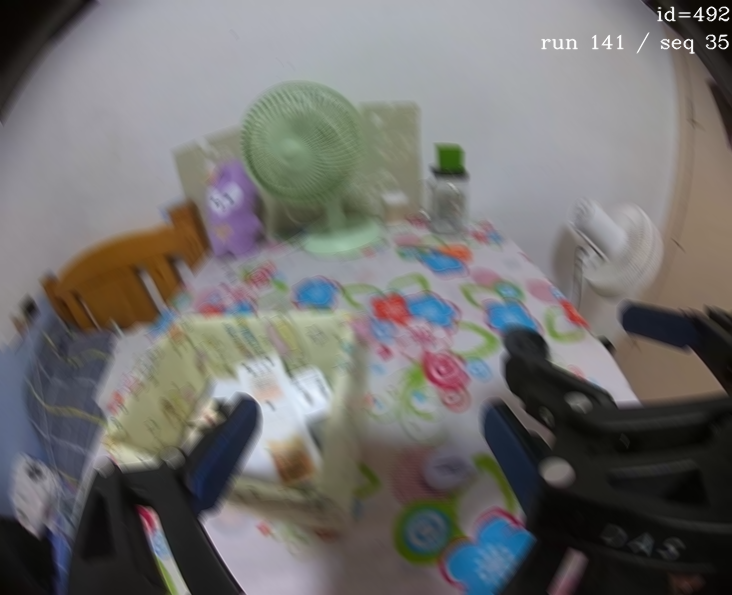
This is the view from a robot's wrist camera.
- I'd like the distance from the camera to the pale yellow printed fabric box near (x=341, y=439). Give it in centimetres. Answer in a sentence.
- The range from the camera to the pale yellow printed fabric box near (x=341, y=439) is 15 cm.
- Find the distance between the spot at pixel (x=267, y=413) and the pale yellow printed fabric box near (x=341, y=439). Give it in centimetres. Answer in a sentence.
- The spot at pixel (x=267, y=413) and the pale yellow printed fabric box near (x=341, y=439) sit about 8 cm from each other.
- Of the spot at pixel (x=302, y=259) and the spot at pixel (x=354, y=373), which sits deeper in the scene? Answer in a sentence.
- Given the spot at pixel (x=302, y=259) and the spot at pixel (x=354, y=373), the farther one from the lens is the spot at pixel (x=302, y=259).
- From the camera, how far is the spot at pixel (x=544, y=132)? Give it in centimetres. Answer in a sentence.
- The spot at pixel (x=544, y=132) lies at roughly 51 cm from the camera.
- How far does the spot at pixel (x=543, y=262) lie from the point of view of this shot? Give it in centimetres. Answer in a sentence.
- The photo places the spot at pixel (x=543, y=262) at a depth of 77 cm.
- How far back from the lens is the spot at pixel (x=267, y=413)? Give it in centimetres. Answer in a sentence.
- Seen from the camera, the spot at pixel (x=267, y=413) lies at a depth of 21 cm.
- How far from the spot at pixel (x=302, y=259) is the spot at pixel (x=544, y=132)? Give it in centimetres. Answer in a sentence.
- From the spot at pixel (x=544, y=132) to the spot at pixel (x=302, y=259) it is 70 cm.
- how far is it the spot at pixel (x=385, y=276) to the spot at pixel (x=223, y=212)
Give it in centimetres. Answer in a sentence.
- The segment joining the spot at pixel (x=385, y=276) and the spot at pixel (x=223, y=212) has a length of 39 cm.
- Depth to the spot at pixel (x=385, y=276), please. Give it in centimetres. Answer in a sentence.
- From where the picture was taken, the spot at pixel (x=385, y=276) is about 46 cm away.
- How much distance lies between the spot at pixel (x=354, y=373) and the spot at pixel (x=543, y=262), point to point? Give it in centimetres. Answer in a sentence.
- The 3D distance between the spot at pixel (x=354, y=373) and the spot at pixel (x=543, y=262) comes to 84 cm.
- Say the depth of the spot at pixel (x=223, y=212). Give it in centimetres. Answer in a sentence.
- The camera is separated from the spot at pixel (x=223, y=212) by 52 cm.
